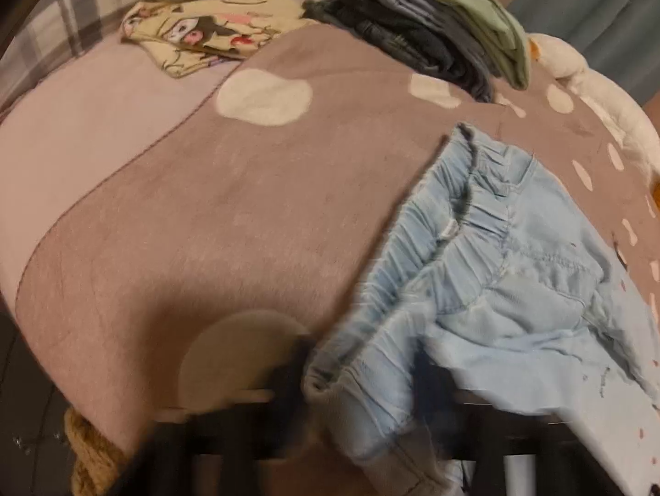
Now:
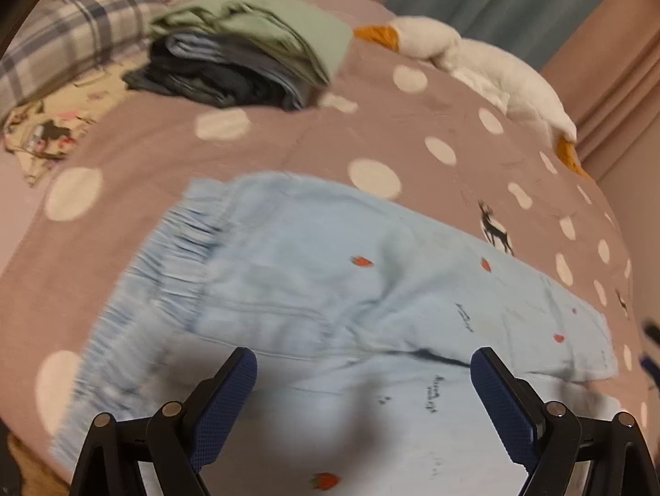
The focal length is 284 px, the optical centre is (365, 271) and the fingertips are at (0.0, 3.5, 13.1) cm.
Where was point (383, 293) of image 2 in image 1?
[603, 274]
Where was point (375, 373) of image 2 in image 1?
[582, 350]
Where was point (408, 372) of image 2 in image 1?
[595, 356]
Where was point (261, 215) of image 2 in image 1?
[522, 183]
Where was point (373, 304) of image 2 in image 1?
[600, 281]
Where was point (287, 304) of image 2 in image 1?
[570, 260]
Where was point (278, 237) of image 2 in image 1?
[528, 207]
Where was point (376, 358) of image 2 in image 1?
[584, 337]
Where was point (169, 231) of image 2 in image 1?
[465, 165]
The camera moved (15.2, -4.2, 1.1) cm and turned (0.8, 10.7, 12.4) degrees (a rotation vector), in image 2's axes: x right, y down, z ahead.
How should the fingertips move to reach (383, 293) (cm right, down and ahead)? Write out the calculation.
In image 1: (603, 274)
Lens distortion: too large to triangulate
Estimated depth: about 22.6 cm
Right of the camera = (x - centre x) * depth / focal length = (383 - 365) * 22.6 / 284 = 1.4 cm
Down from the camera = (y - centre y) * depth / focal length = (293 - 271) * 22.6 / 284 = 1.8 cm
Offset = (right, down, depth) - fingertips = (1.4, 1.8, 22.6) - (0.0, 3.5, 13.1) = (1.4, -1.7, 9.5) cm
If I closed now, would that point be between the fingertips? no
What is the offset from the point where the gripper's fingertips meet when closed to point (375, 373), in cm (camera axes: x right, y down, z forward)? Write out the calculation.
In image 1: (582, 350)
Lens distortion: too large to triangulate
Estimated depth: about 20.3 cm
Right of the camera: about 0.7 cm
Down from the camera: about 7.6 cm
Offset = (right, down, depth) - fingertips = (0.7, 7.6, 20.3) - (0.0, 3.5, 13.1) = (0.7, 4.1, 7.2) cm
If I closed now, would that point be between the fingertips? no
